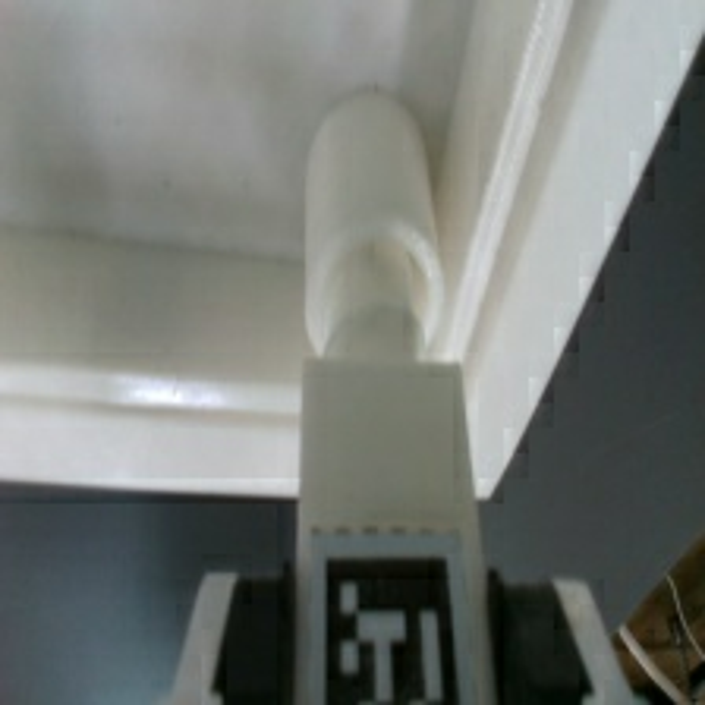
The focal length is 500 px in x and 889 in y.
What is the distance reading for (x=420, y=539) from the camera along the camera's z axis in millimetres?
74

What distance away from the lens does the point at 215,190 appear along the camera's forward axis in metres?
0.13

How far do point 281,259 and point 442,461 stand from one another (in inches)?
3.09

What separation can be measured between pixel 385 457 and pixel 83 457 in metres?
0.10

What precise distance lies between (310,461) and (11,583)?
0.700ft

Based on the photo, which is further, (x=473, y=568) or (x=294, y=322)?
(x=294, y=322)

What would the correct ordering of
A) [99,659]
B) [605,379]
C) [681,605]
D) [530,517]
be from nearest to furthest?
[605,379] → [530,517] → [99,659] → [681,605]

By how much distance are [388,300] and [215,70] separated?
5.8 centimetres

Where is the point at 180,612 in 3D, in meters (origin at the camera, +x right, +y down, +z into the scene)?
(-0.088, 0.074, 0.249)

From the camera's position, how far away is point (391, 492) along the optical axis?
3.00 inches

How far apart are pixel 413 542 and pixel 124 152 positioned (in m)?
0.10

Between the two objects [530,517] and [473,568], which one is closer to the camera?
[473,568]

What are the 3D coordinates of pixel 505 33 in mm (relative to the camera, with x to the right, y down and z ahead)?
(30, -36, 102)

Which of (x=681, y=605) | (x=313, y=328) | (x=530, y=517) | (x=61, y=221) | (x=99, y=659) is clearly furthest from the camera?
(x=681, y=605)

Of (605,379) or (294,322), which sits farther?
(605,379)

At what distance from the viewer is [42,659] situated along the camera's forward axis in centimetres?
26.0

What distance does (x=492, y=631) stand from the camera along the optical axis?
7.7 centimetres

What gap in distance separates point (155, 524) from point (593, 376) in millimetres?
179

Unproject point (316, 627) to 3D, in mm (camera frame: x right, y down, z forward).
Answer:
(-6, 22, 69)

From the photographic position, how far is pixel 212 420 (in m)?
0.13

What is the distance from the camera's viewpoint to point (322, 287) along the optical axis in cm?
9.8

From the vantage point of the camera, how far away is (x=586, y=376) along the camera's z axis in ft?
0.61

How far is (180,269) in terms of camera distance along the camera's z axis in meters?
0.14
